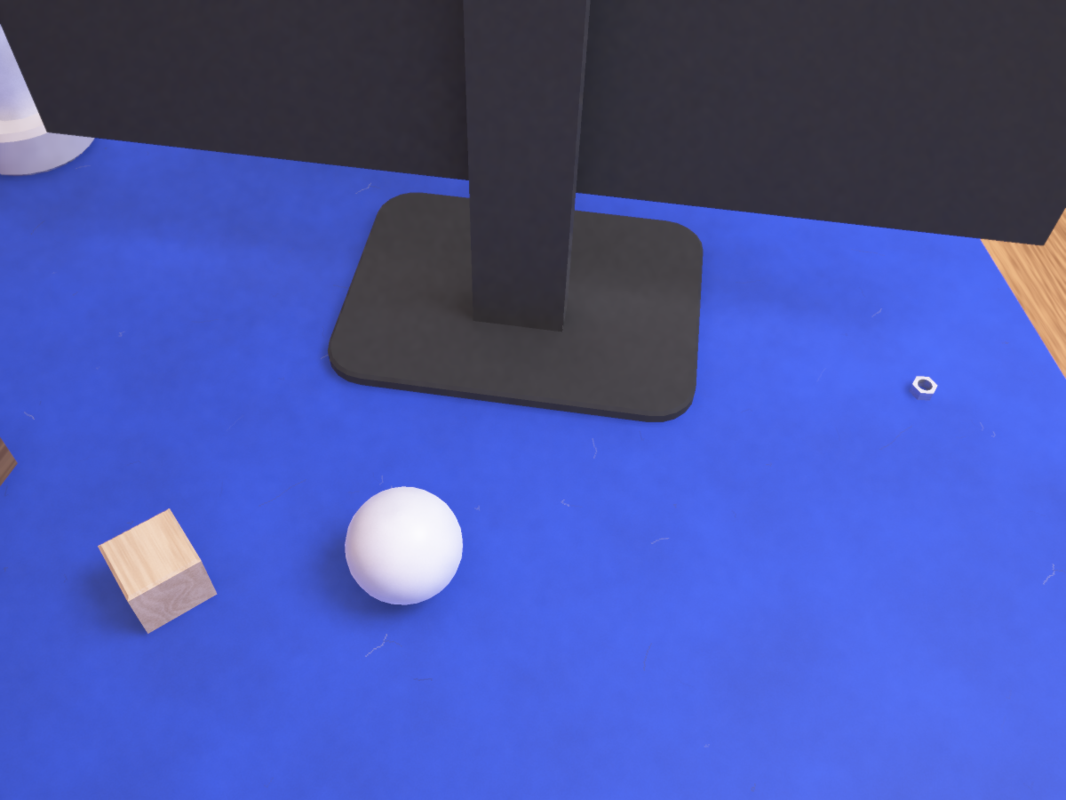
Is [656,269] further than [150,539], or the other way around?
[656,269]

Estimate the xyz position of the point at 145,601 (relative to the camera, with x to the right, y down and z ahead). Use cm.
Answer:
(-18.0, 9.4, 45.3)

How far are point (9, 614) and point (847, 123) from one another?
47.9 centimetres

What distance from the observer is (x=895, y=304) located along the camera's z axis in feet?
2.060

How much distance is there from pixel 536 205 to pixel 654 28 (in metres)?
0.108

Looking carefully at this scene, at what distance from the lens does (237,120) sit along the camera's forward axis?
0.537 m

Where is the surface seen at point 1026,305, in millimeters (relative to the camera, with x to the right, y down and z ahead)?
(785, -150, 1549)

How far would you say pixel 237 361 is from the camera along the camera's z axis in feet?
1.913

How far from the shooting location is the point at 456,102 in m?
0.508

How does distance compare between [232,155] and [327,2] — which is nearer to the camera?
[327,2]

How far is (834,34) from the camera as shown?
449 mm

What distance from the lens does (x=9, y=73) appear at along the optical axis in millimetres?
645

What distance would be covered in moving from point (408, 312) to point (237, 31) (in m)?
0.184

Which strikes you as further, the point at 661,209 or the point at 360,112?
the point at 661,209

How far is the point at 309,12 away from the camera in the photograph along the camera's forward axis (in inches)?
18.90

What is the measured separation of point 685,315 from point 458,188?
0.196m

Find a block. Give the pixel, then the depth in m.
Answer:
(157, 570), 0.454 m

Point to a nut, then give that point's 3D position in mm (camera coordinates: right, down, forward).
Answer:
(925,384), at (234, -9, 582)

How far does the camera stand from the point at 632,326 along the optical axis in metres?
0.596
